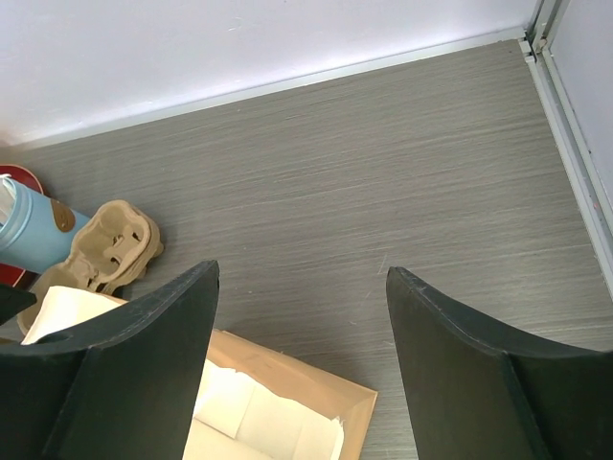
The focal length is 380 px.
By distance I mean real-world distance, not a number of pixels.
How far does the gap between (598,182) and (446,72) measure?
0.25m

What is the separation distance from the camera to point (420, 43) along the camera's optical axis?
58.3cm

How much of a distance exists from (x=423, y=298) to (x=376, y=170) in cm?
43.6

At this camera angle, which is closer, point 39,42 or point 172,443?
point 172,443

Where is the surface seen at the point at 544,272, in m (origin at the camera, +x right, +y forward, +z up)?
(0.270, 0.425, -0.049)

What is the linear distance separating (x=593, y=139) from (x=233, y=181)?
48.5 cm

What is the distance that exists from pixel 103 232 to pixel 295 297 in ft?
1.00

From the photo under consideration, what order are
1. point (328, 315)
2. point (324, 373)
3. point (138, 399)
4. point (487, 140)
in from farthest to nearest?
point (487, 140) > point (328, 315) > point (324, 373) > point (138, 399)

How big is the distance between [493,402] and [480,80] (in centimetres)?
57.2

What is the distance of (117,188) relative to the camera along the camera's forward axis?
24.90 inches

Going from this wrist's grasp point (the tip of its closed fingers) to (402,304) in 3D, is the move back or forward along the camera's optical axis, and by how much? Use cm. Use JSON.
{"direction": "back", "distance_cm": 2.4}

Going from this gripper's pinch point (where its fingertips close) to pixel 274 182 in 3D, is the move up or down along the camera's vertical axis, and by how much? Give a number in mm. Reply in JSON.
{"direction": "up", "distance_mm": 88}

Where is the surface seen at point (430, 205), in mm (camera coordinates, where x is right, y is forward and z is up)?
(159, 486, 31)

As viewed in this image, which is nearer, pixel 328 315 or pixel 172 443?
pixel 172 443

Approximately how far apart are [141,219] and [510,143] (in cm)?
51.1

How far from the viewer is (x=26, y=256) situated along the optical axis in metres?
0.49

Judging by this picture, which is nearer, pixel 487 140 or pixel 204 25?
pixel 487 140

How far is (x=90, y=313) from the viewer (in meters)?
0.24

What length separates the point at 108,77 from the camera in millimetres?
621

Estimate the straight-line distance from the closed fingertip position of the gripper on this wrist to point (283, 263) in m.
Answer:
0.36

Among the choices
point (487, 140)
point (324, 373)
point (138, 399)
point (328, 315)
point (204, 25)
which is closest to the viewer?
point (138, 399)

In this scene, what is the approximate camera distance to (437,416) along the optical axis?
9.2 cm

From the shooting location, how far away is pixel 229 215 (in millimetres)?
558

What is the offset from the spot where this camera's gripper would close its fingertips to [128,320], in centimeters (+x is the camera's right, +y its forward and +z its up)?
(-3.9, -6.3, -0.3)

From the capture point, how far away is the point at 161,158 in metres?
0.63

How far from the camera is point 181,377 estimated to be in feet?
0.35

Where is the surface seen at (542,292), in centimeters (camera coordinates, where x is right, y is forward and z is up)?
(26.4, 41.8, -7.1)
